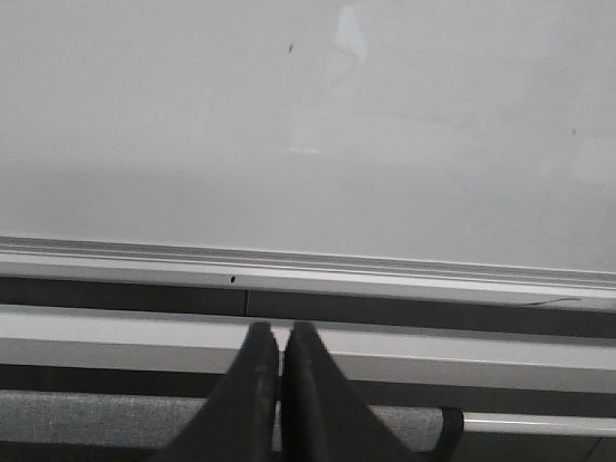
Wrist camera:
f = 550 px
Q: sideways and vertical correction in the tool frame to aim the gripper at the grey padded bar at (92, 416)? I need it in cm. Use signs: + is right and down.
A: (-9.0, 11.8)
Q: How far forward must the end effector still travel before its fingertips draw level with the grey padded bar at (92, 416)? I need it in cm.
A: 12.0
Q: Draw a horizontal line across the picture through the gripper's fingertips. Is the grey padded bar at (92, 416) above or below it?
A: below
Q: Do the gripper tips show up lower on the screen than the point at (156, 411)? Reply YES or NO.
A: NO
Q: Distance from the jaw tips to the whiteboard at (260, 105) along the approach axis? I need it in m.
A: 0.134
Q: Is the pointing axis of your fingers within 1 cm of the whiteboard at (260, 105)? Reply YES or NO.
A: NO
